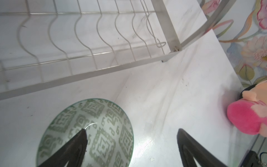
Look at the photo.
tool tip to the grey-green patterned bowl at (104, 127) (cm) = 11
